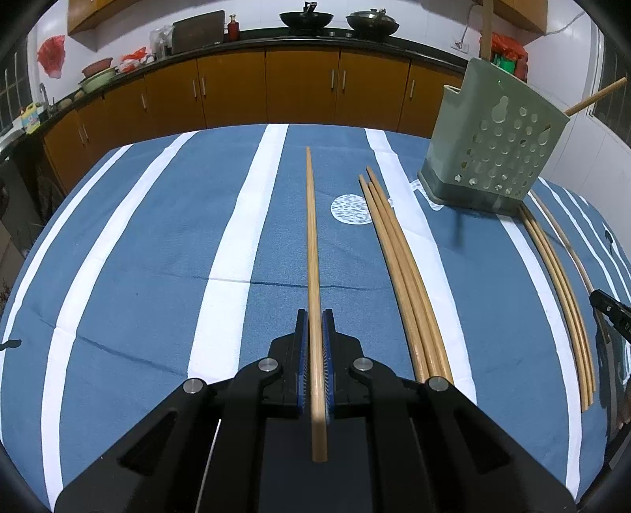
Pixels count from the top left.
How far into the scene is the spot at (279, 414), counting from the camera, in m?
0.061 meters

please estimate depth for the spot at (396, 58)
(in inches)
35.8 inches

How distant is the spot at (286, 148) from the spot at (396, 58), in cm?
121.4 centimeters

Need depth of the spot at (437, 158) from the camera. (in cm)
19.7 centimeters

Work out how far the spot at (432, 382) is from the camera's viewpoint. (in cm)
6.3 centimeters

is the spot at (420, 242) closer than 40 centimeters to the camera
yes

